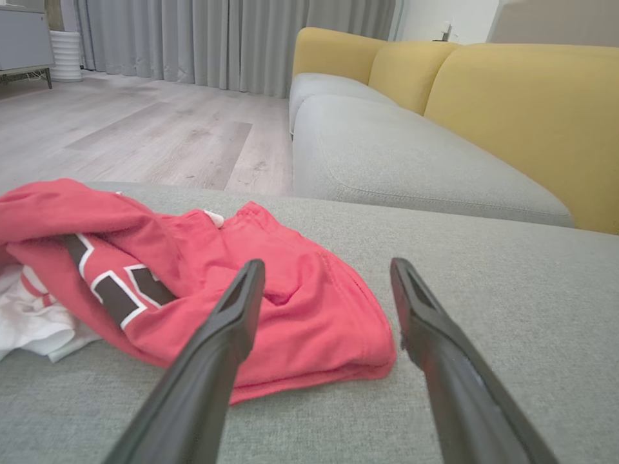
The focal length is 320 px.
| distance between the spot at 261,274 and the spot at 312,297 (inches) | 4.1 |
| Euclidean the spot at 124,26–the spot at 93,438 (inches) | 155.7 |
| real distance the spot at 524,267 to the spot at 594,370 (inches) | 4.6 |
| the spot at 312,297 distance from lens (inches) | 7.8 |
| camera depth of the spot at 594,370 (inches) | 7.4 |
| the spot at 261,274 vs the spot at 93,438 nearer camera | spot at 261,274 |
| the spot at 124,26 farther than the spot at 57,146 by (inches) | 65.6 |
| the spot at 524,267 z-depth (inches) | 11.3 |
